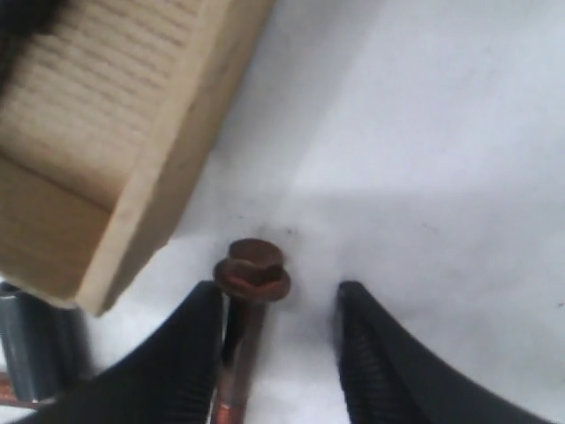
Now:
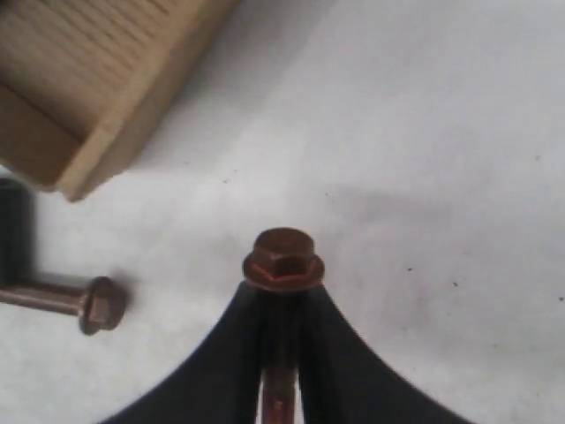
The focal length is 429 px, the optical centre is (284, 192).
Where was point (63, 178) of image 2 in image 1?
[82, 292]
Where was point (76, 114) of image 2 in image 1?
[101, 184]
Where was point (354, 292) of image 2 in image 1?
[484, 343]
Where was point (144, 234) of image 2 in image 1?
hidden
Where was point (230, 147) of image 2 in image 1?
[287, 187]
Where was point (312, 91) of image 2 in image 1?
[380, 95]
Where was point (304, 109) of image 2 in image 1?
[372, 120]
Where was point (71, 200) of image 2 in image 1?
[98, 314]
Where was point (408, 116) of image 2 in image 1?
[522, 99]
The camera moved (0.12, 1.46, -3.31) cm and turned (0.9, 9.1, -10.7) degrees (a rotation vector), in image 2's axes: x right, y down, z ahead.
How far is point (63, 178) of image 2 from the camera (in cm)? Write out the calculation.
In image 1: (82, 292)
Lens distortion: small
Without the rotation = (82, 292) rotated by (-0.9, -9.1, 10.7) degrees = (-27, 259)
Shift in x = -27 - 63 = -90 px
Pixels from centre = -27 - 284 = -311 px
Depth = (focal length × move right - pixels from centre × move ahead) / shift = (429 × 0.12 - (-311) × (-3.31)) / (-90) = (51.48 - 1029.41) / (-90) = -977.93 / (-90) = 10.9 cm
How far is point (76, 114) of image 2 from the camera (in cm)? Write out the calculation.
In image 1: (101, 184)
Lens distortion: small
Without the rotation = (101, 184) rotated by (-0.9, -9.1, 10.7) degrees = (19, 147)
Shift in x = 19 - 76 = -57 px
Pixels from centre = 19 - 284 = -265 px
Depth = (focal length × move right - pixels from centre × move ahead) / shift = (429 × 0.12 - (-265) × (-3.31)) / (-57) = (51.48 - 877.15) / (-57) = -825.67 / (-57) = 14.5 cm
